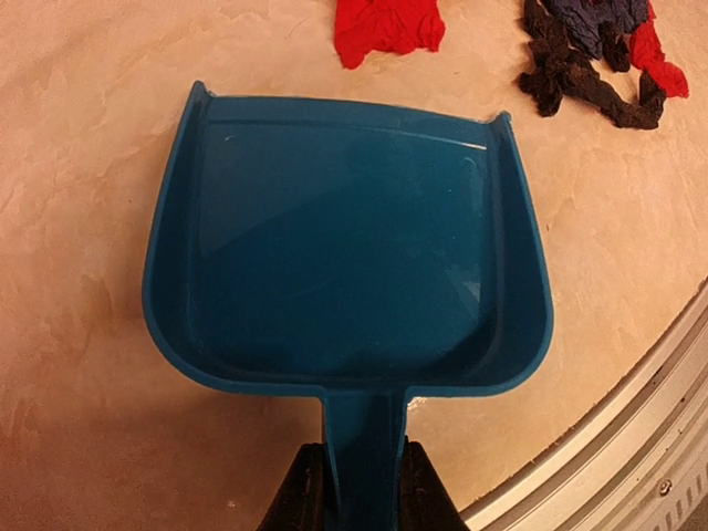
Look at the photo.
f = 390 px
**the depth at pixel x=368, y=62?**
Maybe 15.0 cm.

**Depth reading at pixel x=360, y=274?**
Pixel x=360, y=274 sits about 12.5 cm away.

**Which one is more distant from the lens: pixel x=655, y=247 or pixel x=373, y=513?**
Pixel x=655, y=247, it's more distant.

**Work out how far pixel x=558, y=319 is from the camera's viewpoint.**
Looks like 14.7 cm.

